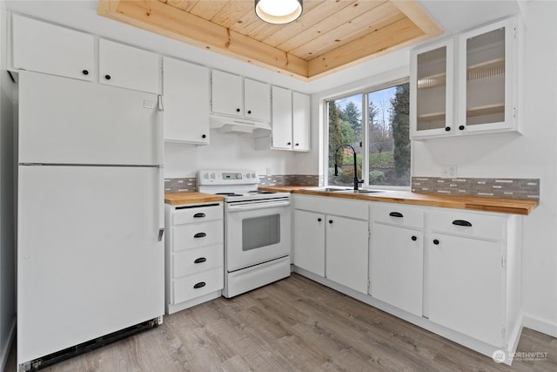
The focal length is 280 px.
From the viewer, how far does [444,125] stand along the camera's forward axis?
223 centimetres

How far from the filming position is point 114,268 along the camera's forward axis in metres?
1.87

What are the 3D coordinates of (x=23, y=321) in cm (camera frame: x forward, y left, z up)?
(158, 145, -77)

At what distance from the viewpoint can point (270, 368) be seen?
5.48 feet

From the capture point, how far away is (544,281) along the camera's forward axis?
201 centimetres

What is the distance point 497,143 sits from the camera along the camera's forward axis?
7.10ft

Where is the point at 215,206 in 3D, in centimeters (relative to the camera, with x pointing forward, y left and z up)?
(249, 56, -19)

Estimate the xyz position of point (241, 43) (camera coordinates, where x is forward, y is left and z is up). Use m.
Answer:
(2.56, 0.34, 1.30)

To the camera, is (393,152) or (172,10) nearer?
(172,10)

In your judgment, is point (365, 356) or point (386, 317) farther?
point (386, 317)

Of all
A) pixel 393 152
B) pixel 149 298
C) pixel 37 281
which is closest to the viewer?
pixel 37 281

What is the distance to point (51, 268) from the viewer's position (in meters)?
1.66

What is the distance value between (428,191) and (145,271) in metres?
2.47

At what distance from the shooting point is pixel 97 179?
1788mm

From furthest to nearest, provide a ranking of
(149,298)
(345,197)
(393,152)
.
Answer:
(393,152) → (345,197) → (149,298)

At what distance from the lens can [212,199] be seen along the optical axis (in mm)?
2445

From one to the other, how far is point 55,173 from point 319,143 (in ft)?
9.35

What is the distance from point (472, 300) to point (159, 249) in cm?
215

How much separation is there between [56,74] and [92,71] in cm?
24

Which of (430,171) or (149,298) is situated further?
(430,171)

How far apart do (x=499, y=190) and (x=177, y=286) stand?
2.65m

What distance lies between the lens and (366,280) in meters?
2.38

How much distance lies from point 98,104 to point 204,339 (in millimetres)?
1721
